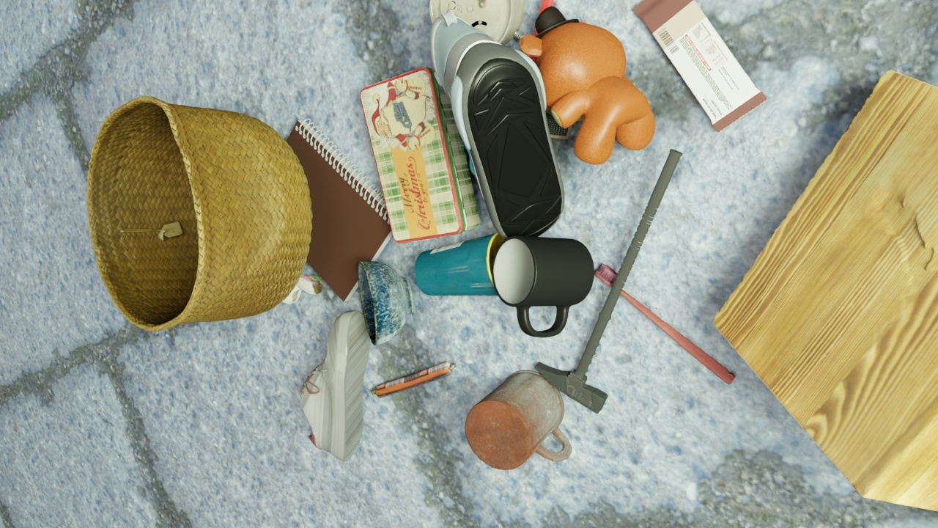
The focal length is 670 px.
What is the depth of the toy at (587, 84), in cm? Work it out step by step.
Edge pixels: (542, 8), (610, 156)
Real span ≈ 16.9 cm
Span in the image = √((610 − 542)² + (156 − 8)²) = 163 px
Depth = focal length × real span ÷ span in the image = 670 × 16.9 ÷ 163 = 69.5 cm
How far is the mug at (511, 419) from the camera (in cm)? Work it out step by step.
Edge pixels: (467, 442), (570, 442)
Real span ≈ 12.5 cm
Span in the image = 570 − 467 = 103 px
Depth = focal length × real span ÷ span in the image = 670 × 12.5 ÷ 103 = 81.3 cm
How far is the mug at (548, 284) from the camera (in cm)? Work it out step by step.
Edge pixels: (492, 275), (593, 275)
Real span ≈ 11.5 cm
Span in the image = 593 − 492 = 101 px
Depth = focal length × real span ÷ span in the image = 670 × 11.5 ÷ 101 = 76.3 cm
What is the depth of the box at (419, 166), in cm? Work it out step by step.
Edge pixels: (401, 74), (439, 237)
Real span ≈ 20.9 cm
Span in the image = √((439 − 401)² + (237 − 74)²) = 167 px
Depth = focal length × real span ÷ span in the image = 670 × 20.9 ÷ 167 = 83.9 cm
